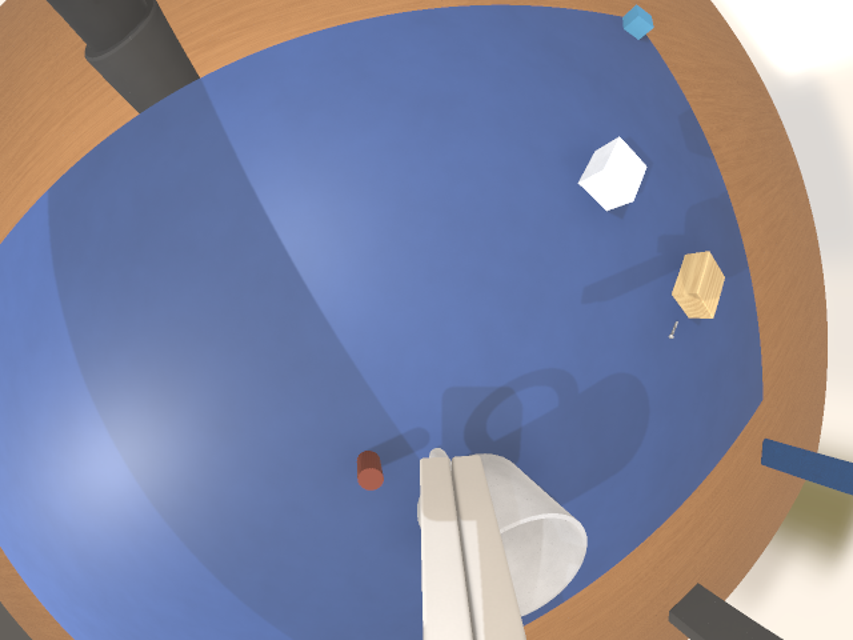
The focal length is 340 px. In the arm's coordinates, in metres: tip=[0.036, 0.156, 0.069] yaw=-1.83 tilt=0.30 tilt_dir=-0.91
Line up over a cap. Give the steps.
Cap: pixel (369, 471)
Going straight down, the gripper lands at: (407, 398)
Offset right in the picture: about -0.028 m
Offset up in the picture: about -0.038 m
Picture right, in the arm's axes = (cos(yaw), sin(yaw)) = (cos(-1.83), sin(-1.83)) = (-0.256, -0.967)
Picture up, in the arm's axes = (-sin(yaw), cos(yaw)) = (0.967, -0.256)
Move = offset right * picture right + offset up * picture up = -0.028 * (-0.256, -0.967) + (-0.038) * (0.967, -0.256) = (-0.030, 0.037) m
Goal = tip + move = (0.036, 0.156) + (-0.030, 0.037) = (0.006, 0.193) m
Length of the move = sqrt((-0.030)^2 + 0.037^2) = 0.048 m
Already lined up (within 0.02 m)? 0.048 >= 0.02, so no
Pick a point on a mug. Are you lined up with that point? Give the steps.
Mug: pixel (533, 543)
Going straight down, the gripper lands at: (407, 398)
Offset right in the picture: about 0.084 m
Offset up in the picture: about -0.115 m
Picture right, in the arm's axes = (cos(yaw), sin(yaw)) = (cos(-1.83), sin(-1.83)) = (-0.256, -0.967)
Picture up, in the arm's axes = (-sin(yaw), cos(yaw)) = (0.967, -0.256)
Move = offset right * picture right + offset up * picture up = 0.084 * (-0.256, -0.967) + (-0.115) * (0.967, -0.256) = (-0.133, -0.052) m
Goal = tip + move = (0.036, 0.156) + (-0.133, -0.052) = (-0.097, 0.104) m
Length of the move = sqrt((-0.133)^2 + (-0.052)^2) = 0.143 m
Lined up (within 0.02 m)? 0.143 >= 0.02, so no
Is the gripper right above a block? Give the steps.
Block: pixel (613, 175)
Going straight down, the gripper lands at: (407, 398)
Offset right in the picture: about 0.155 m
Offset up in the picture: about 0.159 m
Picture right, in the arm's axes = (cos(yaw), sin(yaw)) = (cos(-1.83), sin(-1.83)) = (-0.256, -0.967)
Picture up, in the arm's axes = (-sin(yaw), cos(yaw)) = (0.967, -0.256)
Move = offset right * picture right + offset up * picture up = 0.155 * (-0.256, -0.967) + 0.159 * (0.967, -0.256) = (0.114, -0.191) m
Goal = tip + move = (0.036, 0.156) + (0.114, -0.191) = (0.150, -0.035) m
Length of the move = sqrt(0.114^2 + (-0.191)^2) = 0.222 m
Lined up (within 0.02 m)? 0.222 >= 0.02, so no
